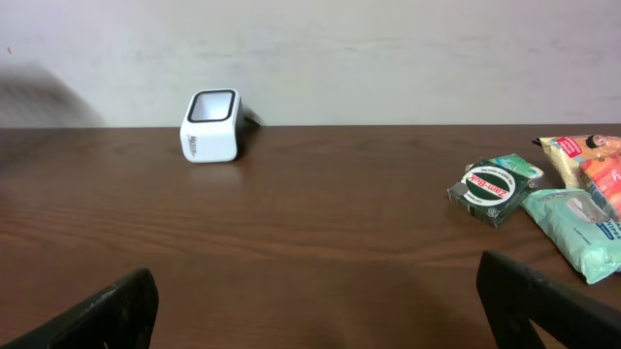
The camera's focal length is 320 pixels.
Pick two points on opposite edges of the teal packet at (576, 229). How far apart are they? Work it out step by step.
Real size ≈ 5.7 cm
Endpoints: (557, 246), (601, 209)
Size in pixels = √((601 - 557)² + (246 - 209)²) = 57 px
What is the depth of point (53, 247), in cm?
35.7
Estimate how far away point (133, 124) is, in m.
0.653
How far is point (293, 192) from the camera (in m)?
0.423
